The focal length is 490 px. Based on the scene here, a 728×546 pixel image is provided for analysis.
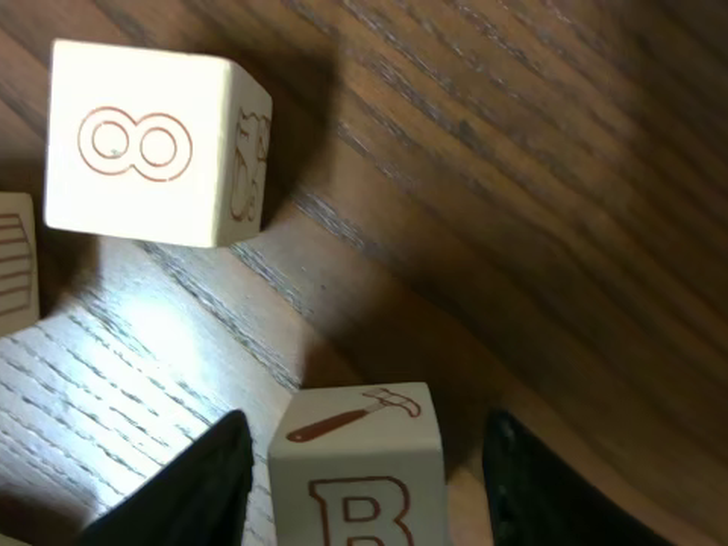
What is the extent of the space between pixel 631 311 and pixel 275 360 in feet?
0.266

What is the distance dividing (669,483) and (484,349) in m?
0.055

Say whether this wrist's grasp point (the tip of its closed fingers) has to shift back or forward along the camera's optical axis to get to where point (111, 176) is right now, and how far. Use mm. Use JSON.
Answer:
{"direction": "back", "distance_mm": 18}

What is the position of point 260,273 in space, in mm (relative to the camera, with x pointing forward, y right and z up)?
(111, -23, 0)

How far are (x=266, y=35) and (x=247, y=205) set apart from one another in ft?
0.126

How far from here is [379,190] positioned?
10.8 cm

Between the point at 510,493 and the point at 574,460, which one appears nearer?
the point at 510,493

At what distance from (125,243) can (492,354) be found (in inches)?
3.43

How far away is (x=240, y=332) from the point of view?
113 millimetres

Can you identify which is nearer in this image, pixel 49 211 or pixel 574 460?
pixel 49 211

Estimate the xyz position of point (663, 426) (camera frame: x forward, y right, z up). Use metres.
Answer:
(0.114, 0.069, -0.036)

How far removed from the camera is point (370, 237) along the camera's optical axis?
10.9cm

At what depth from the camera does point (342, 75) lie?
0.104 metres

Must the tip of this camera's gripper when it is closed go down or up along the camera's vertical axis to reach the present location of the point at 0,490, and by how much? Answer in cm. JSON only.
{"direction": "down", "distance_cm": 2.0}

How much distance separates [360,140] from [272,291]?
0.128 feet

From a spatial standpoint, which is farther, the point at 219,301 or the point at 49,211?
the point at 219,301

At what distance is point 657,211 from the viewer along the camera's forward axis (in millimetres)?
107

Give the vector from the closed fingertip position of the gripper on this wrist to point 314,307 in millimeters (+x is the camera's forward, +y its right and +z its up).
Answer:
(17, -10, 27)

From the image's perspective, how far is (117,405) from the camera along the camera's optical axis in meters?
0.117

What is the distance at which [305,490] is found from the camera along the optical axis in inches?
3.35

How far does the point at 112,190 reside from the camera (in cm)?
7.7

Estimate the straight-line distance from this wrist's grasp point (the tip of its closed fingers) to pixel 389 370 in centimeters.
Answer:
2.3

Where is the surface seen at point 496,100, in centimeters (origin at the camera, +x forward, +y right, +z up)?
(10.4, 2.8, 3.6)

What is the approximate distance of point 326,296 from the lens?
111 millimetres
